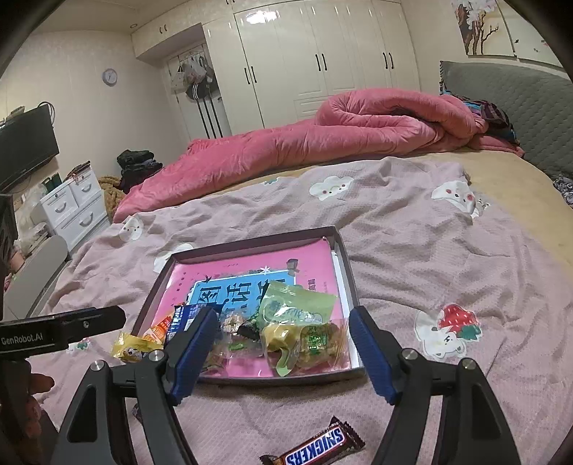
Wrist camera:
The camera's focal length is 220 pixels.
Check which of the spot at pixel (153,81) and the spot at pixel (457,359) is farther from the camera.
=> The spot at pixel (153,81) is the farther one.
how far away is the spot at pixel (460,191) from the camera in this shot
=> Roughly 33.2cm.
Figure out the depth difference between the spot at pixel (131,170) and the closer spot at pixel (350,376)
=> It's 150.7cm deeper.
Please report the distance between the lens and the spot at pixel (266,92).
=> About 217.9cm.
